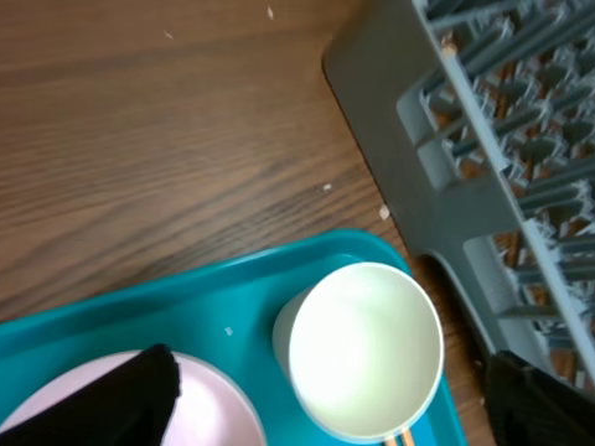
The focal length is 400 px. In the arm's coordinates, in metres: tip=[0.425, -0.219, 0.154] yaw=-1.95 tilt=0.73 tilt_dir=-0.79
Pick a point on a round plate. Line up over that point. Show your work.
Round plate: at (215, 420)
Where the gripper would land: (241, 329)
Gap right in the picture ~ -0.015 m
Gap up in the picture ~ -0.044 m
Picture right, in the arm's axes = (cos(yaw), sin(yaw)) = (cos(-1.95), sin(-1.95)) = (-0.370, -0.929)
Picture up, in the arm's axes = (-sin(yaw), cos(yaw)) = (0.929, -0.370)
Move = gap right * picture right + gap up * picture up = -0.015 * (-0.370, -0.929) + (-0.044) * (0.929, -0.370) = (-0.035, 0.030) m
Target = tip + move = (0.425, -0.219) + (-0.035, 0.030) = (0.390, -0.189) m
Length of the move = sqrt((-0.035)**2 + 0.030**2) = 0.046 m
Lined up to begin with (within 0.02 m)? 0.046 >= 0.02, so no
